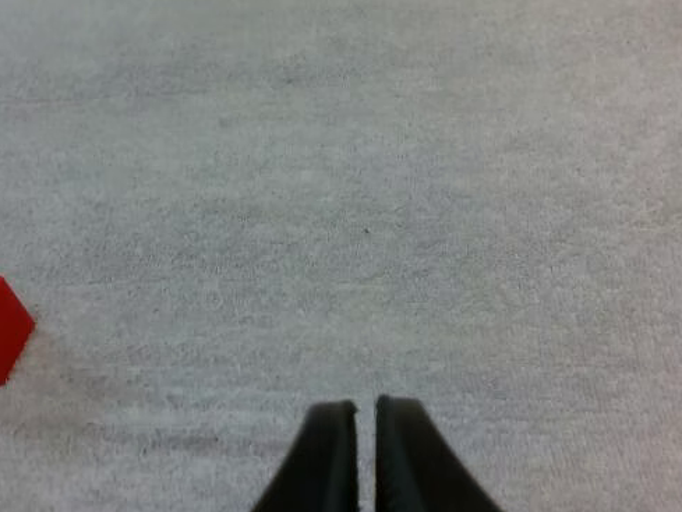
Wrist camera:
**Question:** Along the optical axis, what's the offset from the spot at pixel 109,391 to the spot at pixel 437,122?
Options: 6.3 inches | 2.5 inches | 10.0 inches | 4.0 inches
**Answer:** 4.0 inches

**Question:** Along the optical axis, what's the offset from the spot at pixel 405,302 to the spot at pixel 619,50?
Options: 6.5 inches | 4.3 inches | 2.9 inches
**Answer:** 4.3 inches

**Question:** Along the optical axis, what's the offset from the spot at pixel 473,452 to the spot at pixel 473,216?
Options: 6.0 inches | 3.7 inches
**Answer:** 3.7 inches

